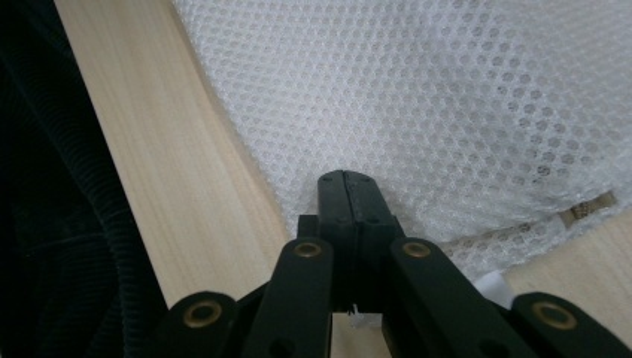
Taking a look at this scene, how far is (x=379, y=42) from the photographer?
0.112 m

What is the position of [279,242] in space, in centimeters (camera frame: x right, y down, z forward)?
(-1.3, 2.3, 11.7)

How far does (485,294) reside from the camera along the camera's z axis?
0.089m

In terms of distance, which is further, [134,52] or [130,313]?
[134,52]

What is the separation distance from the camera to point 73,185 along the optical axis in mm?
160

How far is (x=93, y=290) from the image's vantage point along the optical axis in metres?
0.161

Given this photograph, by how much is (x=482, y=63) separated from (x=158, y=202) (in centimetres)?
12.7

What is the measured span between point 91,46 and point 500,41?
170 millimetres

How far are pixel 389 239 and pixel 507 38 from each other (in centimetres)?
7.7

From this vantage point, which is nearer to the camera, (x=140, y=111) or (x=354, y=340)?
(x=354, y=340)

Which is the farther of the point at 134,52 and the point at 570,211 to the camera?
the point at 134,52

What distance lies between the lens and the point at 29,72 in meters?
0.164

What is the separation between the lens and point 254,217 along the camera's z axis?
0.120 m

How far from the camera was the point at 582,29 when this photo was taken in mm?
104

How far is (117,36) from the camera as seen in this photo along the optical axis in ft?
0.486

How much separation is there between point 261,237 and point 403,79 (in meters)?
0.074

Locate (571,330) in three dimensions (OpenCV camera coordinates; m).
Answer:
(0.038, 0.022, 0.047)

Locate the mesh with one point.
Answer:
[418, 90]
